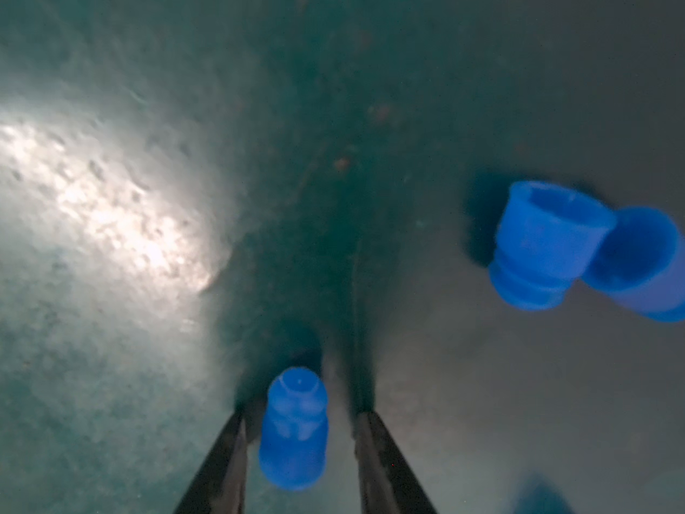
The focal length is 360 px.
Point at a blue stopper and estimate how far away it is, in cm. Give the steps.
Location: (294, 441)
Edges: (262, 425), (327, 431)
Size in the image = sqrt((327 - 262)^2 + (431 - 425)^2) = 65 px
Actual size ≈ 1.5 cm
Depth = focal length * actual size / size in the image = 360 * 1.5 / 65 = 8.3 cm
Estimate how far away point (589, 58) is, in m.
0.064
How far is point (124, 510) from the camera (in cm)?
10.9
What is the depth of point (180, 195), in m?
0.074
